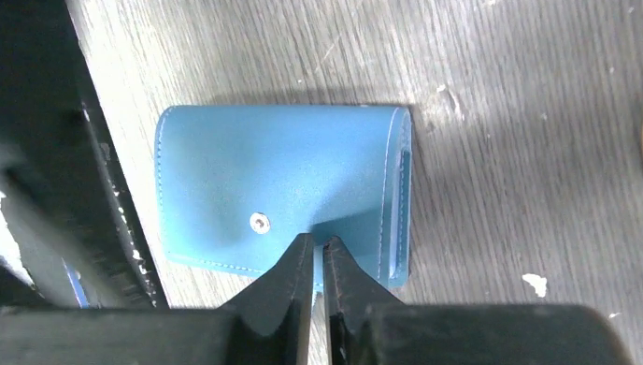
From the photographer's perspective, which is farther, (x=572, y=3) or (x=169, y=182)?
(x=169, y=182)

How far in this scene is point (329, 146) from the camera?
0.145 metres

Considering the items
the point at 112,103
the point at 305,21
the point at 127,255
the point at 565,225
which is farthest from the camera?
the point at 112,103

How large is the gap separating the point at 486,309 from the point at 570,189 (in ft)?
0.428

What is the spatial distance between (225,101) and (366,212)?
89 mm

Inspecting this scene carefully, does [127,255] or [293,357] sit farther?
[127,255]

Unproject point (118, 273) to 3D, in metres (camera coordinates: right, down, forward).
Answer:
(-0.055, 0.025, 0.109)

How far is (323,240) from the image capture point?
14.9 cm

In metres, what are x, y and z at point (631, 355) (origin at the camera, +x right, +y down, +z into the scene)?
(0.113, 0.063, 0.144)

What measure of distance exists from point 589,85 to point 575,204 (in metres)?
0.041

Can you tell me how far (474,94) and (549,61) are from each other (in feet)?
0.084

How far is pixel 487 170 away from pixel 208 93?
0.127m

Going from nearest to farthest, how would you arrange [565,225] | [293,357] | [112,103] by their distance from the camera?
[293,357] → [565,225] → [112,103]

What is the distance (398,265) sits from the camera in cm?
16.4

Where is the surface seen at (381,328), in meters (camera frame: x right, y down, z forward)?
(0.005, 0.013, 0.036)

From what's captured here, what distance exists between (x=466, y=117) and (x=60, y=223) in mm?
132

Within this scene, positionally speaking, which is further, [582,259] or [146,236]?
[146,236]

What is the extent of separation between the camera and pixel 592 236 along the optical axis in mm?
141

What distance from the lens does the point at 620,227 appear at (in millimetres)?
138

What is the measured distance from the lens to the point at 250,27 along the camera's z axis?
176 millimetres

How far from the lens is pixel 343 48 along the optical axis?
0.531ft

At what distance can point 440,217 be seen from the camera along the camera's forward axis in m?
0.161

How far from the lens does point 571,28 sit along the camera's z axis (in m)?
0.132
